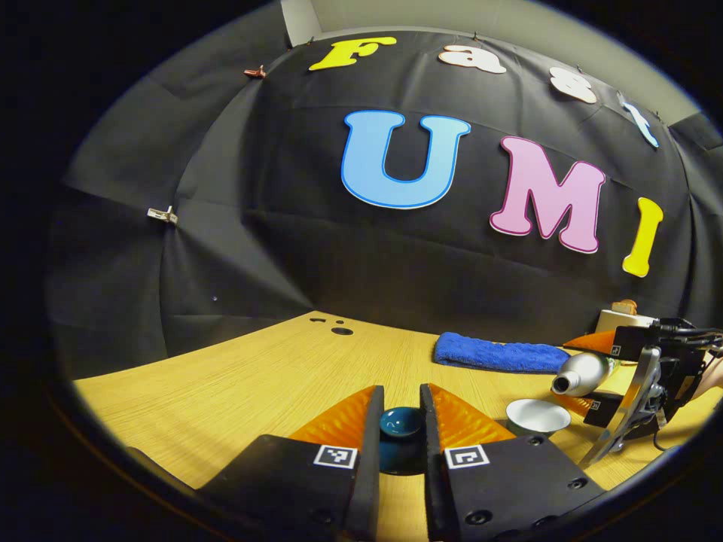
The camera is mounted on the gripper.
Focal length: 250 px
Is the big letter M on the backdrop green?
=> No, it's pink.
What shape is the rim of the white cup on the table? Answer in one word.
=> Round
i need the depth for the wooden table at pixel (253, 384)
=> 259 mm
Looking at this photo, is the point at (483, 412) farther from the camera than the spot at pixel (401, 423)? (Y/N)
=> Y
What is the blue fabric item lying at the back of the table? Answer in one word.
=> Towel
